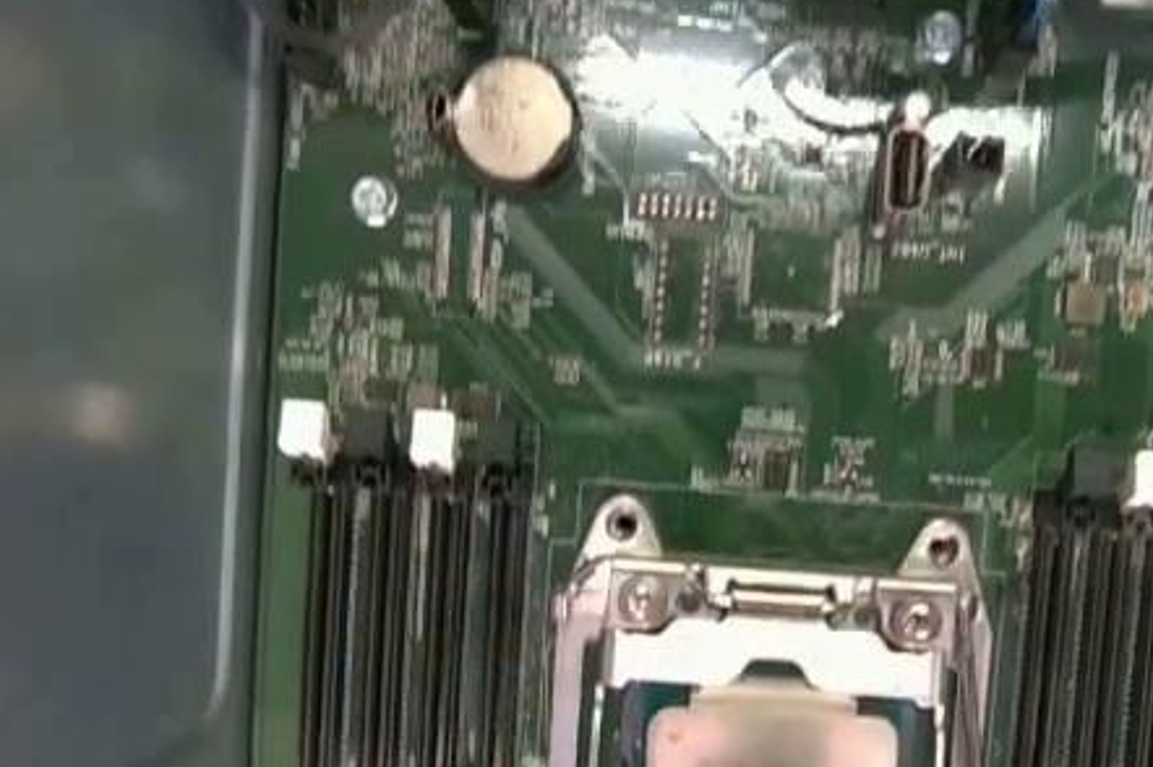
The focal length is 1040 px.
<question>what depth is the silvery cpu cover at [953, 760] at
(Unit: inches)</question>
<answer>7.1 inches</answer>
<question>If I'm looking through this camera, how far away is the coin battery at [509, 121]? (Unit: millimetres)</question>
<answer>171 millimetres</answer>
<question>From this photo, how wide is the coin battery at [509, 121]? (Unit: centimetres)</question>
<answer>2.2 centimetres</answer>
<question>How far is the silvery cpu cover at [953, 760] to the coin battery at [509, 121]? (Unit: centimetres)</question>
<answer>13.2 centimetres</answer>
